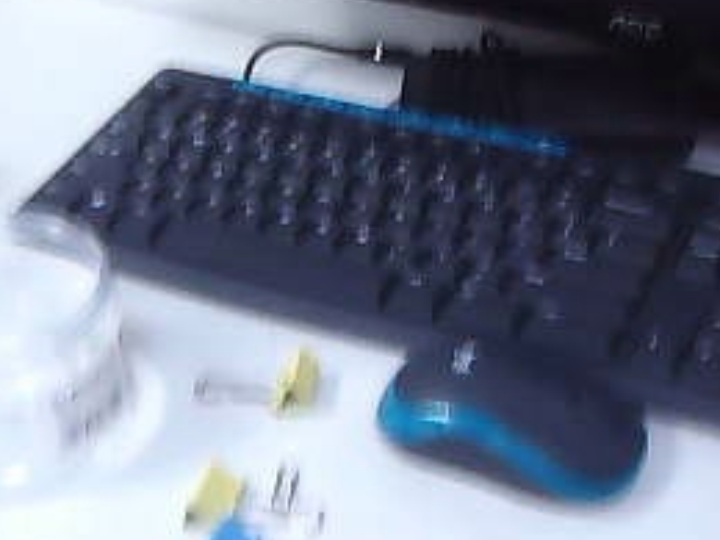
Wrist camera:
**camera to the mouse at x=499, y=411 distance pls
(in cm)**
About 43.9 cm.

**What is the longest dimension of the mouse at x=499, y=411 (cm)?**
About 9.2 cm.

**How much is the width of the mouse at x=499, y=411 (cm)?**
About 5.1 cm.

